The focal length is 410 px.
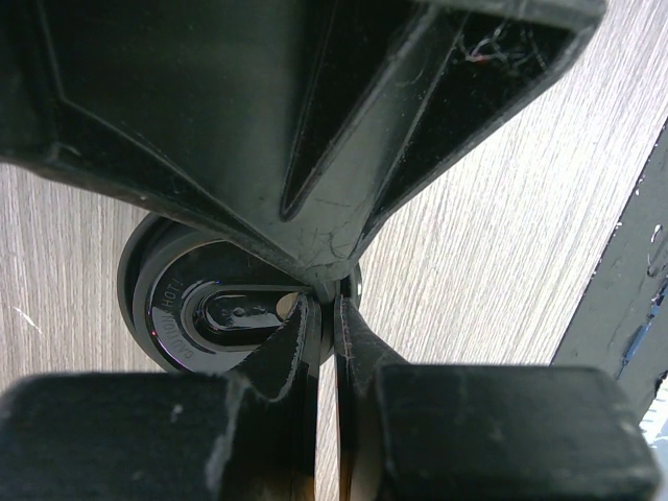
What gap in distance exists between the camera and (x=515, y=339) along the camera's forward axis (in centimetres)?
30.7

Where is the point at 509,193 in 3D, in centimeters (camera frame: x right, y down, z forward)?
(11.3, -3.8, 26.3)

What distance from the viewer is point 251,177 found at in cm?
6.8

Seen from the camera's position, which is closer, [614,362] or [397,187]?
[397,187]

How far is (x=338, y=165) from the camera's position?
7.5 centimetres

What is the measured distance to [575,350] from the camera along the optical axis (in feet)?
1.04

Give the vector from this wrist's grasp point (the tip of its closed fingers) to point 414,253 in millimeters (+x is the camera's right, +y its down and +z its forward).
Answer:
(56, -18, 124)

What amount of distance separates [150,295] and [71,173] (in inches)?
3.86

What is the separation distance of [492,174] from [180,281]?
203 mm

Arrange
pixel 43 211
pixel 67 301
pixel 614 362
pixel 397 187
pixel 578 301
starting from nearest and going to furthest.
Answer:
pixel 397 187 → pixel 43 211 → pixel 67 301 → pixel 578 301 → pixel 614 362

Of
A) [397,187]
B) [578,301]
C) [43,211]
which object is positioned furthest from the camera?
[578,301]

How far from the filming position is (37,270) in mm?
254

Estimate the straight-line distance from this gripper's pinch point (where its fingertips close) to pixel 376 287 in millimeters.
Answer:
134

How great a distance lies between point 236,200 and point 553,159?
248mm

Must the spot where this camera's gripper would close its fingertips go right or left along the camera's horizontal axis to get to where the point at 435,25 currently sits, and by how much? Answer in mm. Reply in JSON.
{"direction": "right", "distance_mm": 18}

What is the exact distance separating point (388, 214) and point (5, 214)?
25.4 cm

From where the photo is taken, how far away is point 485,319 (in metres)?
0.30

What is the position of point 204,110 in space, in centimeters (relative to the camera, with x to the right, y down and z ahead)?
(-1.7, -1.9, 5.4)

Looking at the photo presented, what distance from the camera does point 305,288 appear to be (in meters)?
0.14

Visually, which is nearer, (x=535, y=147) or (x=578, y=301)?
(x=535, y=147)

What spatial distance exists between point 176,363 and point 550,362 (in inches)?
11.38

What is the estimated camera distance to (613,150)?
0.850 ft

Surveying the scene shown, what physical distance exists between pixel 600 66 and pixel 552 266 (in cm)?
12.9

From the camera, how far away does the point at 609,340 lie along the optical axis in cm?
31.5

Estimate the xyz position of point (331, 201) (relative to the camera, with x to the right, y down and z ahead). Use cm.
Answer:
(-0.1, -1.0, 8.4)

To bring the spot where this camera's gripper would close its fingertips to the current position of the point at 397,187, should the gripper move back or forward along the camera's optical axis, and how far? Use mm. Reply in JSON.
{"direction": "back", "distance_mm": 65}

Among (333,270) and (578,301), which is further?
(578,301)
